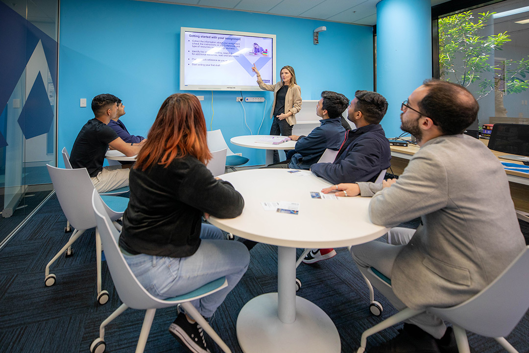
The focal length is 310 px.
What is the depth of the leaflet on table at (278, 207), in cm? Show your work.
Endpoints: (262, 204), (298, 209)
Actual size ≈ 15.4 cm
Apparent size = √((298 − 262)² + (209 − 204)²) = 36 px
Depth = focal length × actual size / apparent size = 310 × 15.4 / 36 = 132.6 cm
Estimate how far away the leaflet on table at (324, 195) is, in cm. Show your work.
Endpoints: (310, 194), (338, 197)
Actual size ≈ 13.0 cm
Apparent size = √((338 − 310)² + (197 − 194)²) = 28 px
Depth = focal length × actual size / apparent size = 310 × 13.0 / 28 = 143.9 cm
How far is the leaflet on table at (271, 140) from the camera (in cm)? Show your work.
Endpoints: (259, 138), (290, 140)
Actual size ≈ 36.3 cm
Apparent size = √((290 − 259)² + (140 − 138)²) = 31 px
Depth = focal length × actual size / apparent size = 310 × 36.3 / 31 = 363.0 cm
